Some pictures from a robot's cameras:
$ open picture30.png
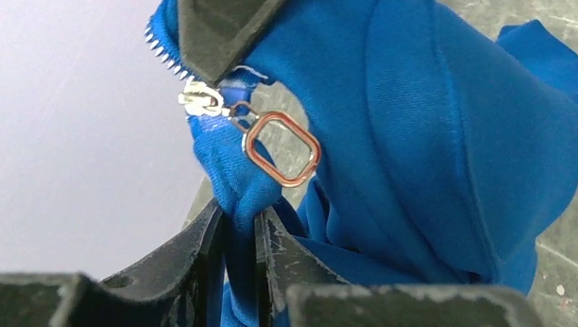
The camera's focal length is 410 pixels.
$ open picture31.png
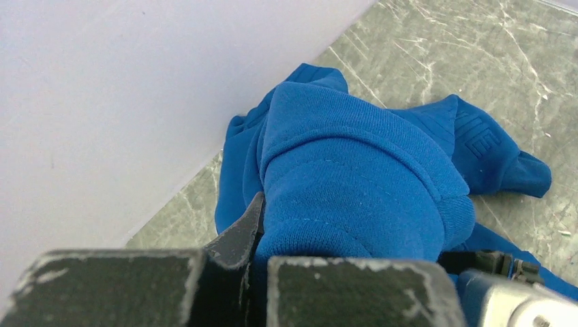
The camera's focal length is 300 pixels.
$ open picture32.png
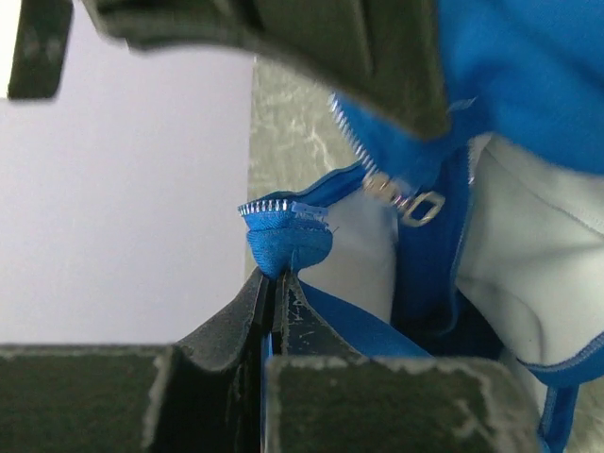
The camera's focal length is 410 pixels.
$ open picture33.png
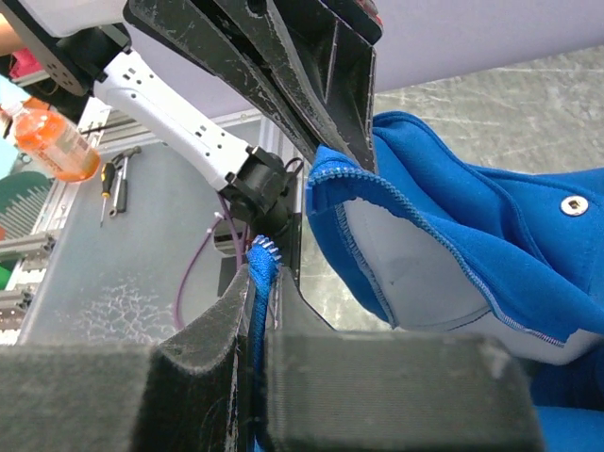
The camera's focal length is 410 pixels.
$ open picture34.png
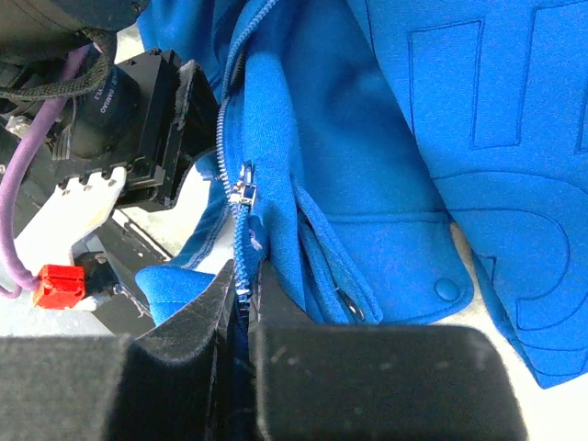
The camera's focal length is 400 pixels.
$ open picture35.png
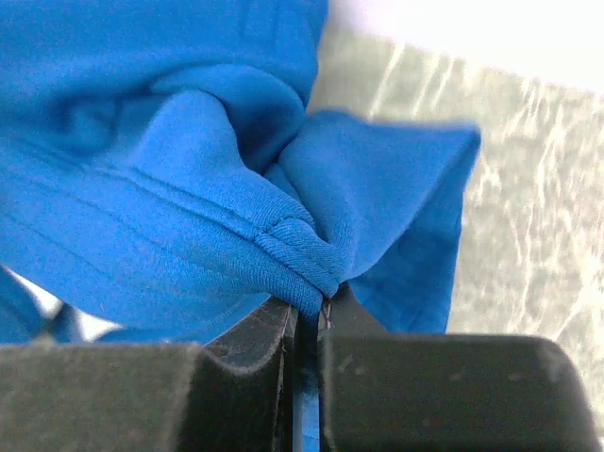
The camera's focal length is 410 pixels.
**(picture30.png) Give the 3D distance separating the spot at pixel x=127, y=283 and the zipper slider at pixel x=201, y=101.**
~6.1 centimetres

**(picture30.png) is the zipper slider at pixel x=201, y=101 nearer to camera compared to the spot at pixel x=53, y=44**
Yep

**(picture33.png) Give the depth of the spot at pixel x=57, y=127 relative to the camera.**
~77.8 centimetres

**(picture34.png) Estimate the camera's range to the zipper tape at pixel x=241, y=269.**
~12.0 centimetres

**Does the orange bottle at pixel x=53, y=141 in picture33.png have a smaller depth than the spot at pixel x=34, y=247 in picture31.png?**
Nope

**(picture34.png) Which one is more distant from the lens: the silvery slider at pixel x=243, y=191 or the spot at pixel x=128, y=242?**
The spot at pixel x=128, y=242

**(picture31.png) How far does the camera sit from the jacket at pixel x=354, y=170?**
~10.3 centimetres

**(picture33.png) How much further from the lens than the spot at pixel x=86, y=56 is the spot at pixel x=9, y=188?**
~80.3 centimetres

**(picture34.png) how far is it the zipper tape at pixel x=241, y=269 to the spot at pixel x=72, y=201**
~14.1 centimetres

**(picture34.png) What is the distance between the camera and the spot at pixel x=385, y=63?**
~20.2 centimetres

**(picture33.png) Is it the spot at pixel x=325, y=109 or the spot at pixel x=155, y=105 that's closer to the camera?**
The spot at pixel x=325, y=109

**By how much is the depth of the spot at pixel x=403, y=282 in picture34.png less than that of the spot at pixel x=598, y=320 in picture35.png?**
17.4 centimetres

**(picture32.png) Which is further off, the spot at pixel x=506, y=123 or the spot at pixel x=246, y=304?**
The spot at pixel x=506, y=123

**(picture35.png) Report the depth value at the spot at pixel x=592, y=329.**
~41.9 centimetres

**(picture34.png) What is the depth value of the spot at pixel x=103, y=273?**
~20.5 centimetres

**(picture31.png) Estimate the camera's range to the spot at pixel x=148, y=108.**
~42.9 centimetres

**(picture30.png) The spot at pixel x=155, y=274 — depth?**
~7.8 centimetres

